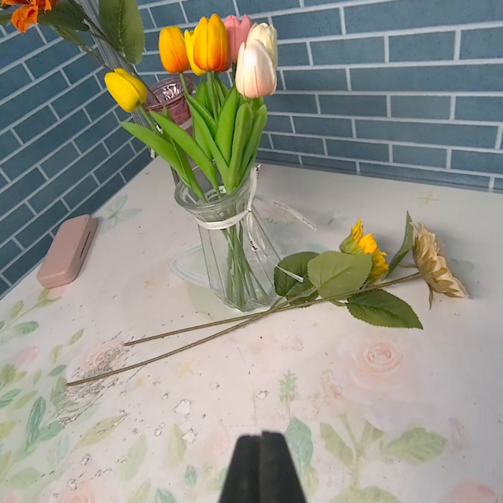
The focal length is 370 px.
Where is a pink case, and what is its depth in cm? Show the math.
Location: (72, 242)
Opposite edges: (50, 288), (86, 215)
Size in pixels = sqrt((86 - 50)**2 + (288 - 215)**2) = 81 px
Real size ~ 15.5 cm
Depth = focal length * real size / size in pixels = 370 * 15.5 / 81 = 70.8 cm
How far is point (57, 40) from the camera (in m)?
0.75
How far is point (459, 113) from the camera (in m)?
0.54
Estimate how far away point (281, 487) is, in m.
0.07
